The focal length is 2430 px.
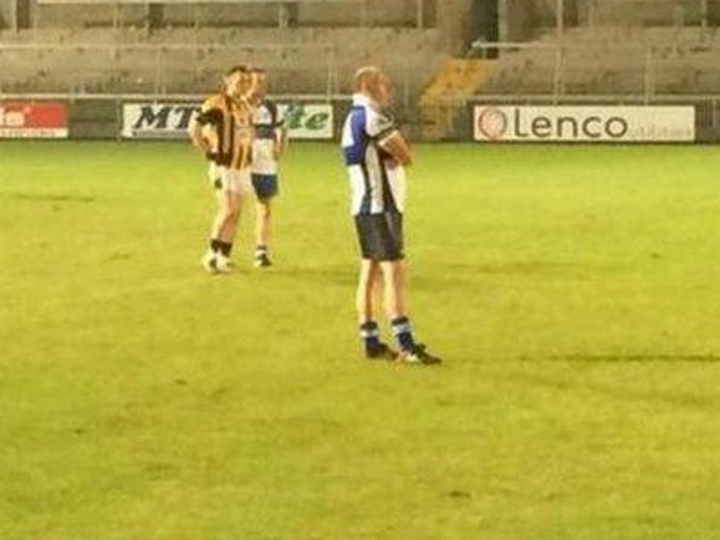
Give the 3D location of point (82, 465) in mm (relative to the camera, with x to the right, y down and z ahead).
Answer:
(-1492, 1047, 13038)

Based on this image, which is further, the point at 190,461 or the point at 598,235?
the point at 598,235

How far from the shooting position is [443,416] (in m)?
14.9

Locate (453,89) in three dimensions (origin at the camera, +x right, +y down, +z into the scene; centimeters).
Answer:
(245, -471, 6358)

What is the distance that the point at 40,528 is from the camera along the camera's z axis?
11.3 metres

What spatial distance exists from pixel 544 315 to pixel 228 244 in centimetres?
504

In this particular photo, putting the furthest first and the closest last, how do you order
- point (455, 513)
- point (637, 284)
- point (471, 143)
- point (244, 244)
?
point (471, 143), point (244, 244), point (637, 284), point (455, 513)

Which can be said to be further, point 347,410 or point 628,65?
point 628,65

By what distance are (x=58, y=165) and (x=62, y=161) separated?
1665mm

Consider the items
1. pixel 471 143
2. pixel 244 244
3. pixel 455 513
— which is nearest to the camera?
pixel 455 513

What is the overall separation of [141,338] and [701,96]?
140ft

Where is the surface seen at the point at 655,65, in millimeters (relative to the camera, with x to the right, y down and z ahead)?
(7676, -5290, 63331)

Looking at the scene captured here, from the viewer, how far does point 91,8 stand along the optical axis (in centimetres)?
7257

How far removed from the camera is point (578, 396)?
1585 centimetres

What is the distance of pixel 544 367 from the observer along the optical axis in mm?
17351

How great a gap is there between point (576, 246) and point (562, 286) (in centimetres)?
483

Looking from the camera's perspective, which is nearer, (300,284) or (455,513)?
(455,513)

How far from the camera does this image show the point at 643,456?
13.4m

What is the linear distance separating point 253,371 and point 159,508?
5.33 metres

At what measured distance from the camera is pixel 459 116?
201 feet

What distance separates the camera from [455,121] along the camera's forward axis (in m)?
61.2

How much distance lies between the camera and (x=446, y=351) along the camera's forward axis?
722 inches

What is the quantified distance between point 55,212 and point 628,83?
3129 cm
